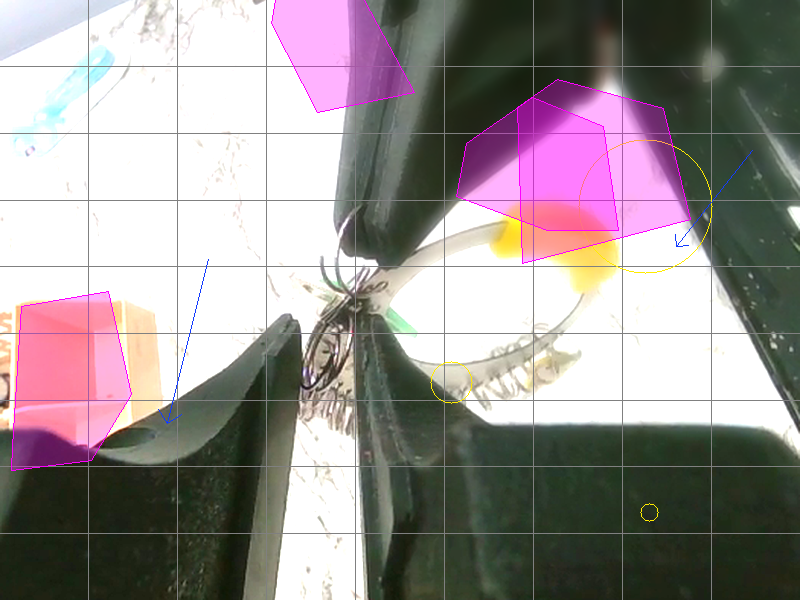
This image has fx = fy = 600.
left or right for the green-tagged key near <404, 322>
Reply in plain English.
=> Right, as far as I can tell.
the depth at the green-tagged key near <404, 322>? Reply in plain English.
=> About 43.6 cm from the camera.
